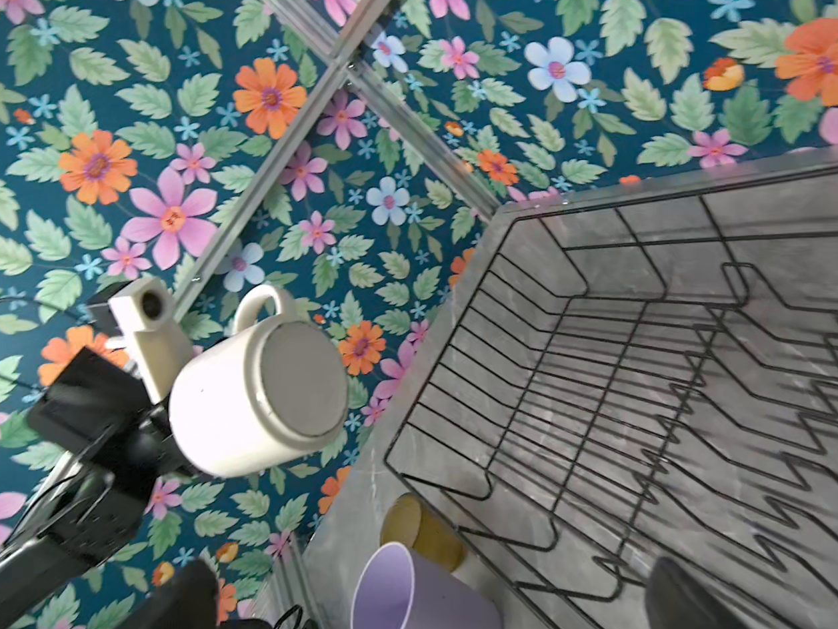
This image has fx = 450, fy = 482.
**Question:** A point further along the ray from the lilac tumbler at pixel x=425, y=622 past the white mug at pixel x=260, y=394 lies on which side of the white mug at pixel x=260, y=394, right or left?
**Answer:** left

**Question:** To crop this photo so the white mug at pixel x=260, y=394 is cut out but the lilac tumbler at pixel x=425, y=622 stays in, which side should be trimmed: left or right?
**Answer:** left

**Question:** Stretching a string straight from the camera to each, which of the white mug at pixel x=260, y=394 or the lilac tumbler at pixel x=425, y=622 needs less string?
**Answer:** the white mug

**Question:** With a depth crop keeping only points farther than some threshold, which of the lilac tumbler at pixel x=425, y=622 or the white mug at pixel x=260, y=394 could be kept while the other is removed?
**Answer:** the lilac tumbler

